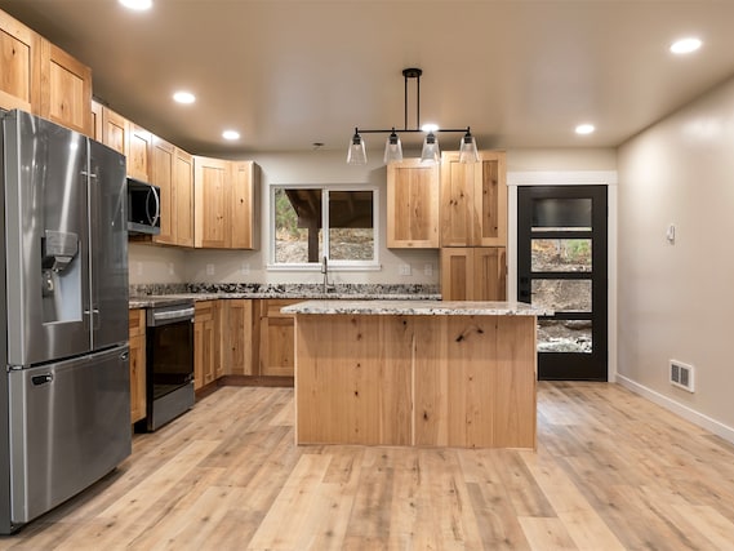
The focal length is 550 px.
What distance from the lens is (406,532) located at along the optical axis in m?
2.27

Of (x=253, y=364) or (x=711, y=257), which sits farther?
(x=253, y=364)

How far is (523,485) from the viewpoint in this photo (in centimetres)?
279

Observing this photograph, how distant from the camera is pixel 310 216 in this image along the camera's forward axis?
5927 millimetres

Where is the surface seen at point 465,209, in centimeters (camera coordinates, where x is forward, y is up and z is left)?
(526, 63, -94)

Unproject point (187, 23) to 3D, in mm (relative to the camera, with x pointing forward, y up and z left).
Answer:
(2853, 1316, 939)

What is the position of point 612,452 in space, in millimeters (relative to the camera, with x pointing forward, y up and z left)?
(3307, -1063, -1473)

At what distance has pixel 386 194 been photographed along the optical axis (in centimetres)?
582

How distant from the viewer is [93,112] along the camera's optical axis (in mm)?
3415

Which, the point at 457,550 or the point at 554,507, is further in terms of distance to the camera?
the point at 554,507

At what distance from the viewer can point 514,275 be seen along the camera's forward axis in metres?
5.56

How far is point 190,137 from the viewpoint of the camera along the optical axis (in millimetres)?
5209

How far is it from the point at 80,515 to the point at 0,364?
2.54 ft

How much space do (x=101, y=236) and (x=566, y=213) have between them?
4435mm

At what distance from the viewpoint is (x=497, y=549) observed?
213cm

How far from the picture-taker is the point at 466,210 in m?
5.26

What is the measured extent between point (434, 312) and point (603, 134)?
3.03 metres

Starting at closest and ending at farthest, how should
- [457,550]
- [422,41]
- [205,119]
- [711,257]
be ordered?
[457,550]
[422,41]
[711,257]
[205,119]

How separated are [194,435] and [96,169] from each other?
189 cm

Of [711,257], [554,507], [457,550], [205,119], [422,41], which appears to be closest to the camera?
[457,550]

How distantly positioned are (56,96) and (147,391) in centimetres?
194

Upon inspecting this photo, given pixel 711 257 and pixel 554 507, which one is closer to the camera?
pixel 554 507

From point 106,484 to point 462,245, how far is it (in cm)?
360
